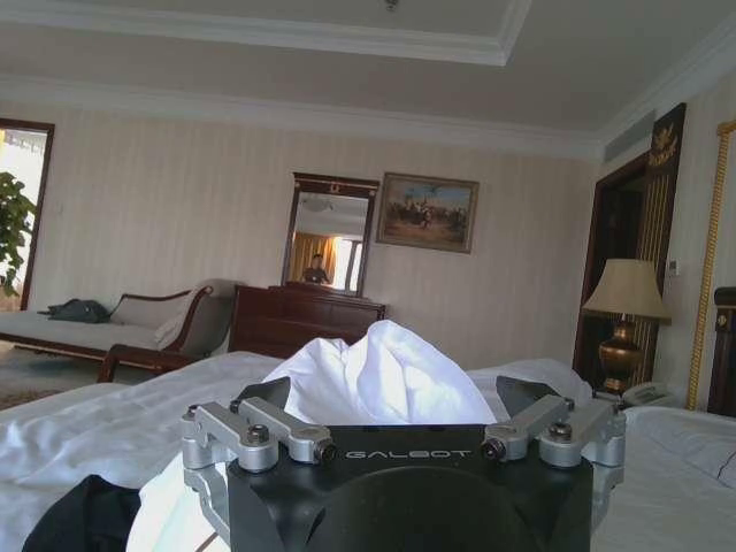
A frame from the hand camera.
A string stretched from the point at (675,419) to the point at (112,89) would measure 4.62 m.
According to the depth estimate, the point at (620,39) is 2.39 m from the camera.
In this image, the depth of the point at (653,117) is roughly 2.78 m.
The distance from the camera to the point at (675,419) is 1.53 m.
